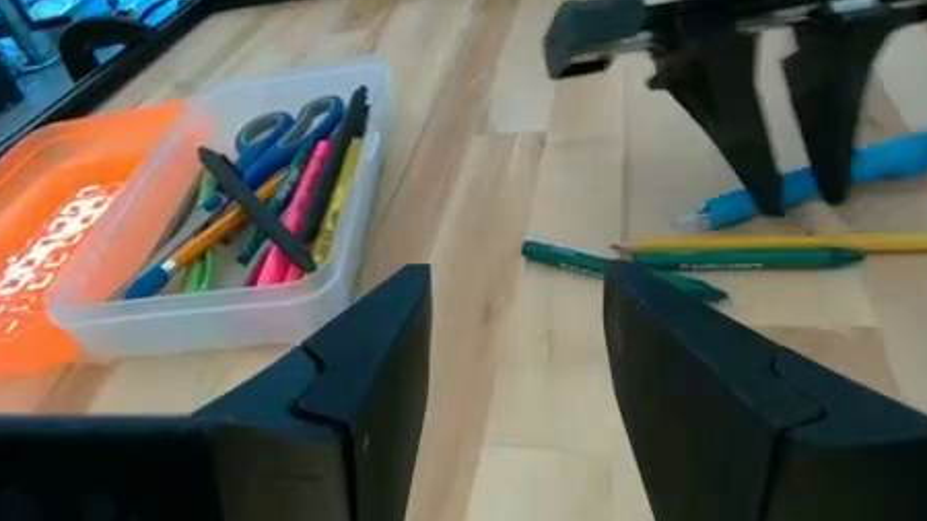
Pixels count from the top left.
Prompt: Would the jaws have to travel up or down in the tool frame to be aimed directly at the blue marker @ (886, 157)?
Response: Move down.

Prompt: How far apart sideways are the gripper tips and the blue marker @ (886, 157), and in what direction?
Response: It's 18.0 centimeters to the right.

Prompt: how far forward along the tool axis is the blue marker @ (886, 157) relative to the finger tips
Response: Around 18.6 centimeters to go.

